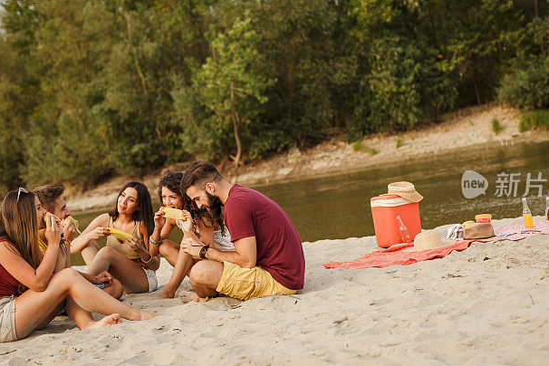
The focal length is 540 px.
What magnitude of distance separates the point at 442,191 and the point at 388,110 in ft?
40.6

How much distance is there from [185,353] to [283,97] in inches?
876

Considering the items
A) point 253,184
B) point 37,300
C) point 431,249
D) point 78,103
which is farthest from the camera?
point 78,103

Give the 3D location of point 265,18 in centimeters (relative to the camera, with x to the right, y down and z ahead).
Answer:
(-36, -711, 2320)

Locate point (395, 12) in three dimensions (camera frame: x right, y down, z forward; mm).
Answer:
(5373, -7580, 23540)

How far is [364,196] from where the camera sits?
1301 centimetres

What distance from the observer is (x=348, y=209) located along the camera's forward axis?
1154cm

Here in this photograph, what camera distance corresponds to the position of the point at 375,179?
15.8m

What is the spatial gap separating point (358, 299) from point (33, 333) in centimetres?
280

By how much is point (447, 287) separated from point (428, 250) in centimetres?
161

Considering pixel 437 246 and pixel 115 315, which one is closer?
pixel 115 315

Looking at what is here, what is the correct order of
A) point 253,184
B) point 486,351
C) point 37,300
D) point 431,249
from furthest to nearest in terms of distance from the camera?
point 253,184
point 431,249
point 37,300
point 486,351

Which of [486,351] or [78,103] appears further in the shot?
[78,103]

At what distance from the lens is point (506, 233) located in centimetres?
587

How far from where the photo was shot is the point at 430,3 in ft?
79.1

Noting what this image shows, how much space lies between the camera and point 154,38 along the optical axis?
25.3 metres

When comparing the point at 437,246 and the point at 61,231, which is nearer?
the point at 61,231

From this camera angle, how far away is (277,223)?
4777 millimetres

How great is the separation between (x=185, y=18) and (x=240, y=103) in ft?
17.6

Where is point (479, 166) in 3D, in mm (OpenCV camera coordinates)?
(5558, -454, 14244)

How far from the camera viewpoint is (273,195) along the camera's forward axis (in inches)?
687

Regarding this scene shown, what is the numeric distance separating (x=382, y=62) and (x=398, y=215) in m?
18.2

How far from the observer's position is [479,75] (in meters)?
25.6
